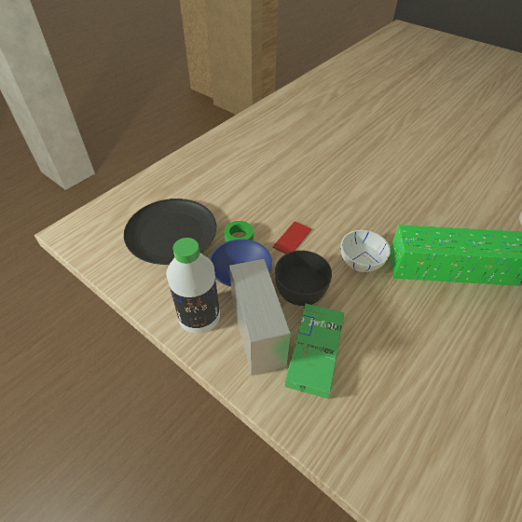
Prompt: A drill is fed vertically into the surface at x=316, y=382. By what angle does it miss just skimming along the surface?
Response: 89 degrees

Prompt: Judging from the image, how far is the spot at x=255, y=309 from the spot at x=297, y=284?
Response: 15 centimeters

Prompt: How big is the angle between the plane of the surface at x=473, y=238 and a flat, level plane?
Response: 0 degrees

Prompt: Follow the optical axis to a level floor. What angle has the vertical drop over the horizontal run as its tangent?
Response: 49 degrees

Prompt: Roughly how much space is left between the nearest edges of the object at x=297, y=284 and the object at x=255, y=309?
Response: 2 centimeters

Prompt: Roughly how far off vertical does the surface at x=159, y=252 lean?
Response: 89 degrees

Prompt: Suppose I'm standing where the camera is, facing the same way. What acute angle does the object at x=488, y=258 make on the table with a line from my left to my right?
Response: 4 degrees

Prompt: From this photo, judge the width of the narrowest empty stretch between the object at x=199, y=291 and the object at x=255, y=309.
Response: 2 centimeters

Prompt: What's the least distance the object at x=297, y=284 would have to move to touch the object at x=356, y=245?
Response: 3 centimeters

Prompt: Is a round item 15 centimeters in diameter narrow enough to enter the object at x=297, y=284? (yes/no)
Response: no

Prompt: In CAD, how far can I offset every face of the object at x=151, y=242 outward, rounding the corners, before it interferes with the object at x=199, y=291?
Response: 7 centimeters

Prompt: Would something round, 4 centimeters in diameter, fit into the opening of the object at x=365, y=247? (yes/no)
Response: yes

